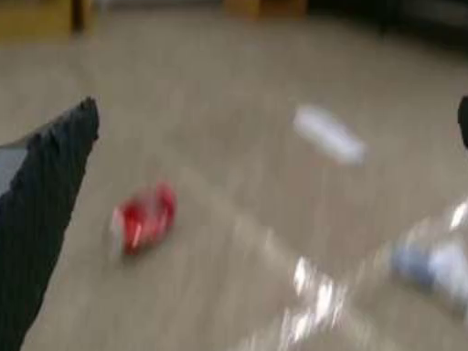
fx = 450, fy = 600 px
How long is the red wrapper at [142, 222] please?
About 4.9 inches
